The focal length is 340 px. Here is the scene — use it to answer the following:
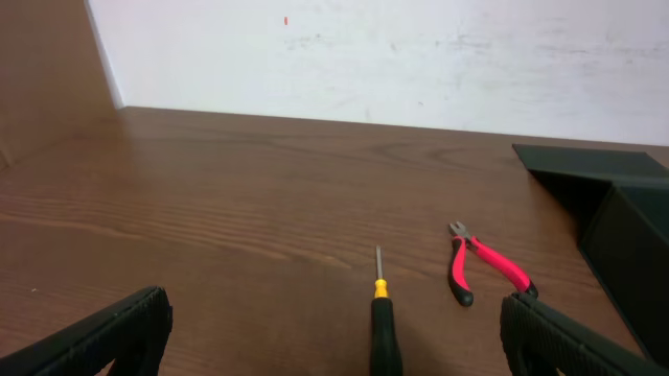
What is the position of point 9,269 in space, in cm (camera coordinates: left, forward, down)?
(32.1, 33.0, 8.0)

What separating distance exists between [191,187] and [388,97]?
0.351 metres

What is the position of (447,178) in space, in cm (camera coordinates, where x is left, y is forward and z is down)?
(-15.2, 46.7, -1.4)

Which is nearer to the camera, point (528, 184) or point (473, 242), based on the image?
point (473, 242)

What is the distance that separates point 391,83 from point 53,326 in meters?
0.530

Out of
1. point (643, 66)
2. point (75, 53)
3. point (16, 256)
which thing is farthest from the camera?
point (75, 53)

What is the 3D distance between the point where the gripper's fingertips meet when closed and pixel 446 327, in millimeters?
217

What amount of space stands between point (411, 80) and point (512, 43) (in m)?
0.157

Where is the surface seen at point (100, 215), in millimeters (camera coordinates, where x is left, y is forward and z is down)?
(281, 400, 32)

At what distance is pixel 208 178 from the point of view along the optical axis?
46.9 centimetres

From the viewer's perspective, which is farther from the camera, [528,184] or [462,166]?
[462,166]

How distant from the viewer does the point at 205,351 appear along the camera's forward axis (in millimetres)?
260

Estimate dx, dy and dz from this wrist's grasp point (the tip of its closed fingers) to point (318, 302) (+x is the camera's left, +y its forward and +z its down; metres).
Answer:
(0.015, 0.202, 0.066)

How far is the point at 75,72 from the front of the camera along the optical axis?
60.1cm

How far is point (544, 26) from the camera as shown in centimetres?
48.4

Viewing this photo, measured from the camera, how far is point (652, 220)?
0.265 meters

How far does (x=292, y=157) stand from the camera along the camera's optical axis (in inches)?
20.39

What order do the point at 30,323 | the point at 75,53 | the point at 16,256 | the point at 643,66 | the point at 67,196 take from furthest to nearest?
the point at 75,53, the point at 643,66, the point at 67,196, the point at 16,256, the point at 30,323

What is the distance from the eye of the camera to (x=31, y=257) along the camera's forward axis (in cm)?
34.3

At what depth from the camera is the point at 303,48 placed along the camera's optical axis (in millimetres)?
577

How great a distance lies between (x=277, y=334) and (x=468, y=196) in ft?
0.945

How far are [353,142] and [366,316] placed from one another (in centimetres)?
33.0

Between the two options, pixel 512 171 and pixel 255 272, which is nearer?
pixel 255 272

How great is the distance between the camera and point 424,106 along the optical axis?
0.584m

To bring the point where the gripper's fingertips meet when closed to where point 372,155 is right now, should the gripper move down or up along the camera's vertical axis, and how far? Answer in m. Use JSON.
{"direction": "up", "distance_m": 0.085}

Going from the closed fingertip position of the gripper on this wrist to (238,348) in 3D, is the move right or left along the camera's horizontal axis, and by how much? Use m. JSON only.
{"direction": "left", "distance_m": 0.075}

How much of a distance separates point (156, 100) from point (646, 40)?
83.4cm
